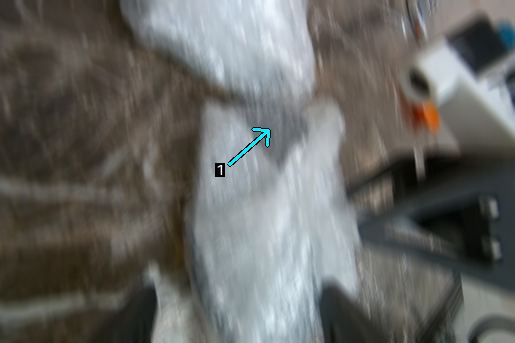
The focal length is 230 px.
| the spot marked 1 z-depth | 0.13 meters |
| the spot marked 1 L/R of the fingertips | right |
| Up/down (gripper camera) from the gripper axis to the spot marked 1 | up |
